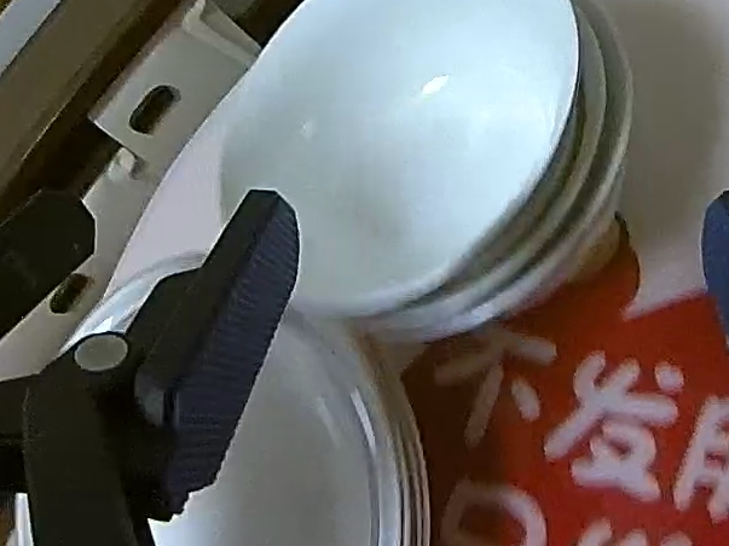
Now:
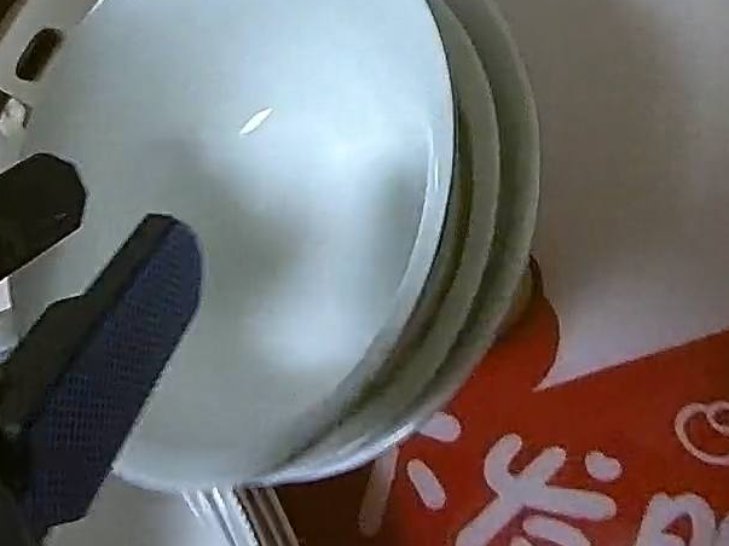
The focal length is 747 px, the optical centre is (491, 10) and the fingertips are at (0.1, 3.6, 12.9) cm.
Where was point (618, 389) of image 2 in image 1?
[685, 315]
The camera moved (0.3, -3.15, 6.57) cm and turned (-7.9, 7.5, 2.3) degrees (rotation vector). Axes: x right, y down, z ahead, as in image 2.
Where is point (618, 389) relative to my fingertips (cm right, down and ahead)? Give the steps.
Match in image 1: (685, 315)
Lens distortion: noticeable, but triangulation still works here
Without the rotation = (685, 315) rotated by (7.9, -7.5, -2.3) degrees = (586, 189)
Parallax in y = 189 - 389 = -200 px
Pixels from centre = 189 - 10 = 179 px
Depth = (focal length × move down - pixels from centre × move ahead) / parallax = (747 × (-3.15) - 179 × 6.57) / (-200) = (-2353.05 - 1176.03) / (-200) = -3529.08 / (-200) = 17.6 cm
Right of the camera ≈ 3.3 cm
Down from the camera ≈ 10.0 cm
Offset = (right, down, depth) - fingertips = (3.3, 10.0, 17.6) - (0.1, 3.6, 12.9) = (3.2, 6.4, 4.7) cm
Would the fingertips close on that exact spot? no
